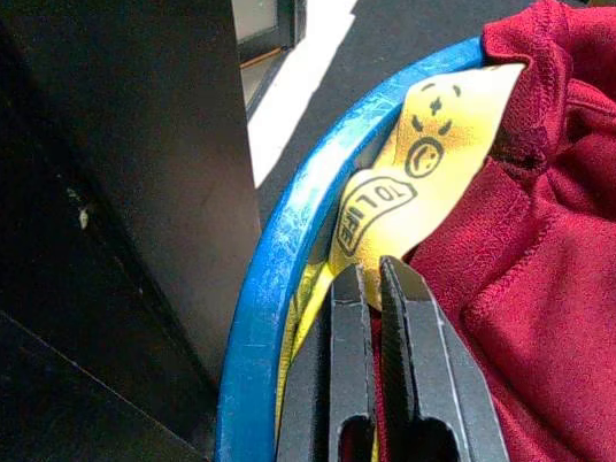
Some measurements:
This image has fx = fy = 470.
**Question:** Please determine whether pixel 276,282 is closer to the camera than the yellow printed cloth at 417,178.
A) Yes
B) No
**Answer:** A

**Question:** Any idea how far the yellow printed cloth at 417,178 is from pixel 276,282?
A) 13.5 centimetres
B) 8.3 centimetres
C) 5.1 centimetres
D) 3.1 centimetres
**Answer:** C

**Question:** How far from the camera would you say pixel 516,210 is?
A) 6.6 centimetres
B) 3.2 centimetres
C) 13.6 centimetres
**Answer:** C

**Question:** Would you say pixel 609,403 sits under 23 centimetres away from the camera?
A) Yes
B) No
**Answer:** A

